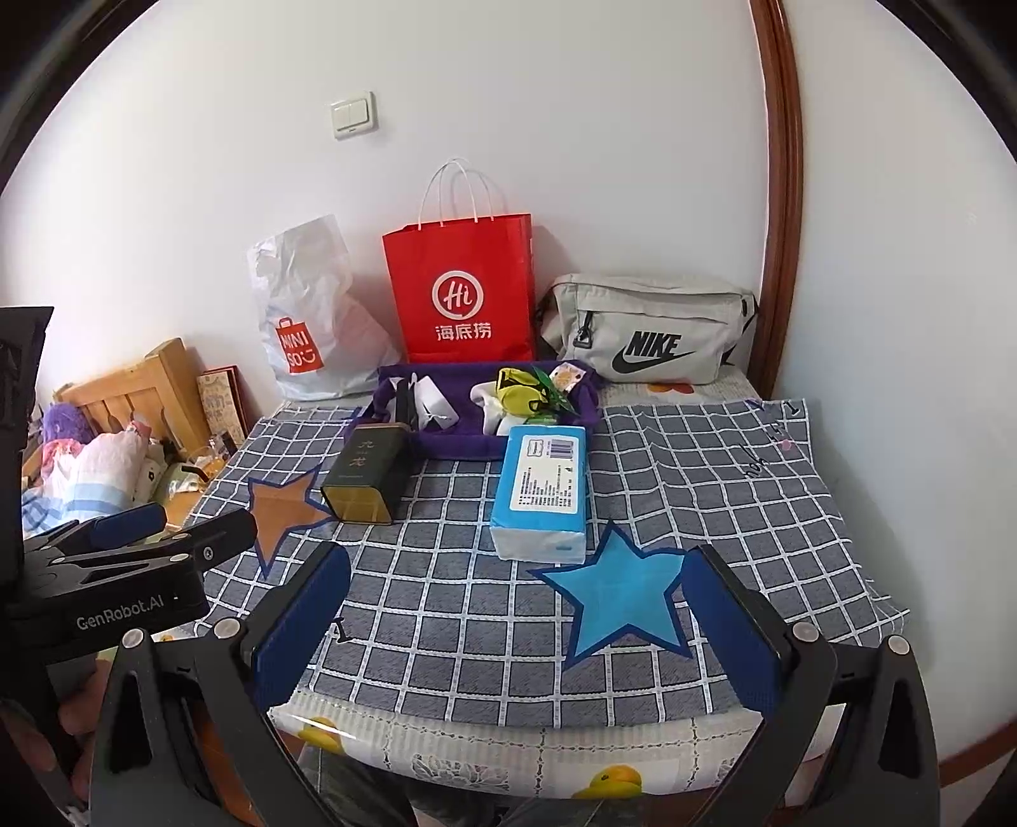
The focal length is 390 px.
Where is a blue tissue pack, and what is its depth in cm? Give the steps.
Position in the image: (538, 518)
Opposite edges: (496, 494), (585, 494)
Apparent size = 585 - 496 = 89 px
Real size ~ 8.8 cm
Distance = focal length * real size / apparent size = 390 * 8.8 / 89 = 38.6 cm
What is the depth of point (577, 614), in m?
0.328
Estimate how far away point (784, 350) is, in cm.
66.8
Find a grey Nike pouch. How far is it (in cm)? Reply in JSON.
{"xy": [637, 328], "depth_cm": 59.8}
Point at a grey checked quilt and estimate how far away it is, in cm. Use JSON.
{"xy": [453, 633], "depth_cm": 32.1}
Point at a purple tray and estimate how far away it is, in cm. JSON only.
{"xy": [464, 440], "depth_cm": 49.5}
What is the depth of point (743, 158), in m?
0.517
